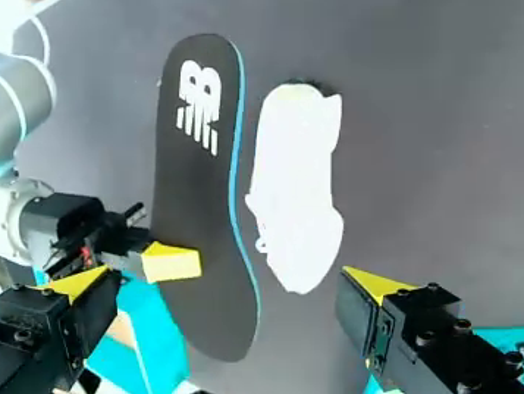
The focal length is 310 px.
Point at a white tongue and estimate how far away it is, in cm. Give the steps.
Position in the image: (300, 224)
Opposite edges: (250, 189), (330, 188)
Span in pixels = √((330 - 250)² + (189 - 188)²) = 80 px
True span ≈ 9.3 cm
Depth = focal length × true span / span in pixels = 310 × 9.3 / 80 = 36.0 cm
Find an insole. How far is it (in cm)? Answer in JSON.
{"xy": [216, 307], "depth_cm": 21.9}
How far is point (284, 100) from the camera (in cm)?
31.1
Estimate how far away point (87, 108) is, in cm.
63.4
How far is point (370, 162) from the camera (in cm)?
38.6
